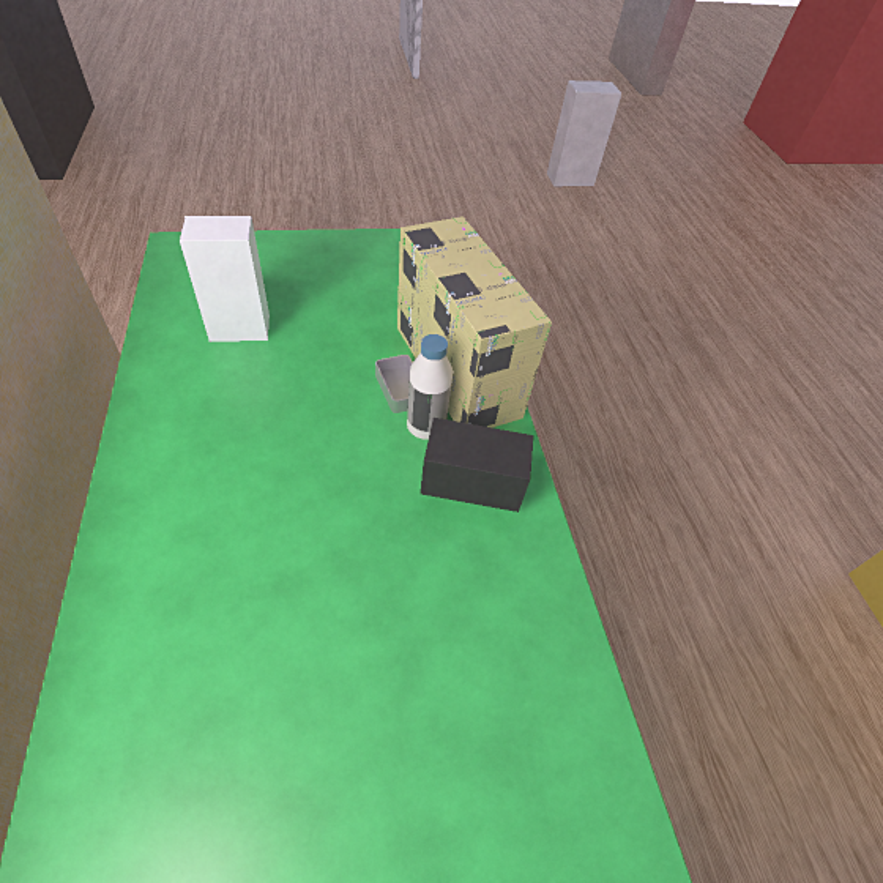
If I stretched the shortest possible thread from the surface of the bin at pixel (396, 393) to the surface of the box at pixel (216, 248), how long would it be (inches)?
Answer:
7
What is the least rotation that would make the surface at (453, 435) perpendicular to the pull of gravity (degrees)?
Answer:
0
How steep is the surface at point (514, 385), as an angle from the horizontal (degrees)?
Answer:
90
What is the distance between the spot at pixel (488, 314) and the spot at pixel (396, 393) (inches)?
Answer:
8
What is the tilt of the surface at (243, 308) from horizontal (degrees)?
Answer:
90
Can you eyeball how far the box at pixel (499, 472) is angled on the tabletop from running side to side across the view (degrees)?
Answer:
9
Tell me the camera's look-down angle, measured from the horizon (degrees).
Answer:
51
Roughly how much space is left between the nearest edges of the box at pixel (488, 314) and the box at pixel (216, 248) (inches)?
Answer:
7
